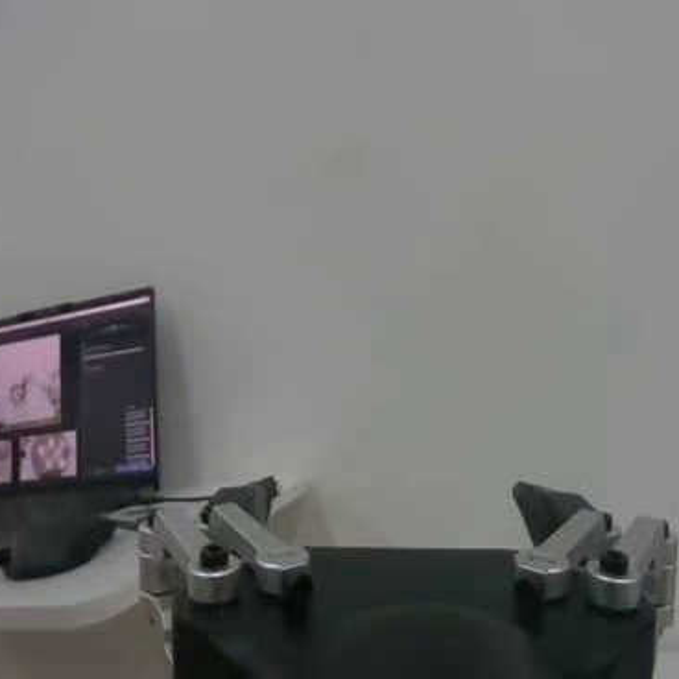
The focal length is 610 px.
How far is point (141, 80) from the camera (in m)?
0.792
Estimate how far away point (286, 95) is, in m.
0.730
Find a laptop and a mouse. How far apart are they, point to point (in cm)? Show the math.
Laptop: at (52, 368), depth ≈ 77.4 cm
Mouse: at (58, 543), depth ≈ 46.2 cm
Offset across the image ≈ 20.9 cm
Depth offset = 77.4 − 46.2 = 31.2 cm
Distance = √(offset across the image² + depth offset²) = √(20.9² + 31.2²) = 37.6 cm
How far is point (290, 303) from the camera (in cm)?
71.4
